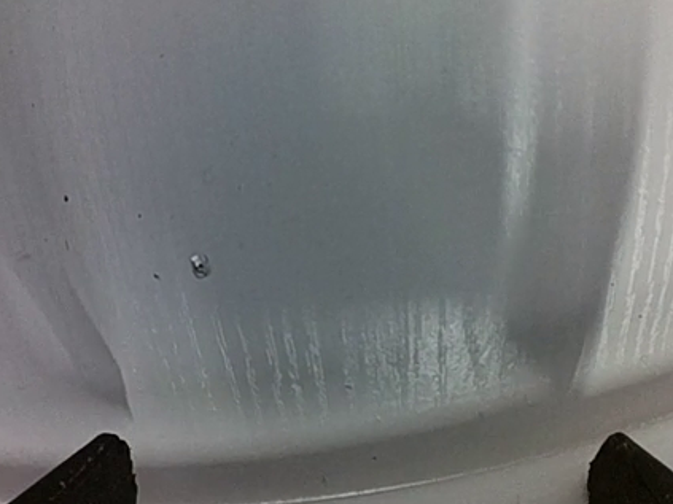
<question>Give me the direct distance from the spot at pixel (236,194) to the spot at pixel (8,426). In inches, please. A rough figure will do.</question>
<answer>4 in</answer>
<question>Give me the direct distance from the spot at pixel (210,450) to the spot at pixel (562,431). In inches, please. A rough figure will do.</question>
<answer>3 in</answer>
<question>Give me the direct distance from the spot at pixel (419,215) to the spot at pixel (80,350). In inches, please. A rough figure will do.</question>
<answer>3 in</answer>
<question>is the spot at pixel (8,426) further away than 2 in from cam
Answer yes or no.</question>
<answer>Yes</answer>
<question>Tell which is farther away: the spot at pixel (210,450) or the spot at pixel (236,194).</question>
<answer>The spot at pixel (210,450)</answer>
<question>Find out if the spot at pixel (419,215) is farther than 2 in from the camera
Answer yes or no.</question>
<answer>Yes</answer>
